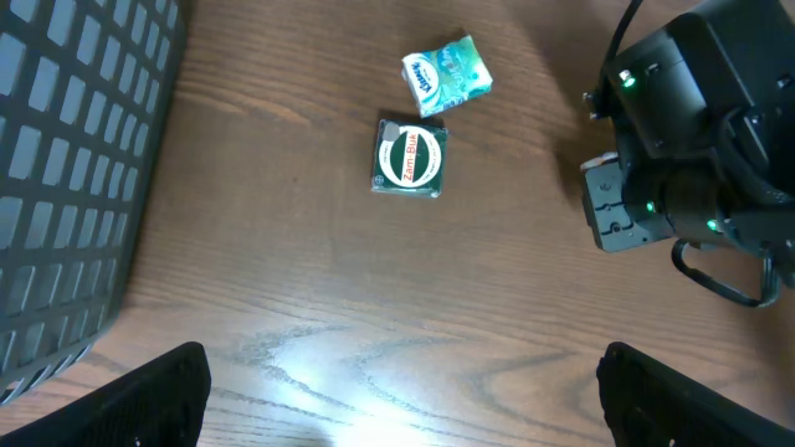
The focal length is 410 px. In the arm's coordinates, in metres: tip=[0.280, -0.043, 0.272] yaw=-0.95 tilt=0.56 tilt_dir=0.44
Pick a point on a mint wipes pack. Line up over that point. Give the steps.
Mint wipes pack: pixel (445, 73)
Going straight down, the gripper lands at: (364, 289)
Offset right in the image: about 0.066 m
Offset up in the image: about 0.192 m
Image right, in the arm's axes = (cos(yaw), sin(yaw)) = (cos(-0.95), sin(-0.95)) = (0.582, -0.813)
Image up, in the arm's axes = (-sin(yaw), cos(yaw)) = (0.813, 0.582)
Move = offset right * image right + offset up * image up = 0.066 * (0.582, -0.813) + 0.192 * (0.813, 0.582) = (0.195, 0.058) m
New position = tip + move = (0.280, -0.043) + (0.195, 0.058) = (0.475, 0.015) m
Length of the move = sqrt(0.195^2 + 0.058^2) = 0.203 m
Lined up to begin with (within 0.02 m)? 0.203 >= 0.02, so no
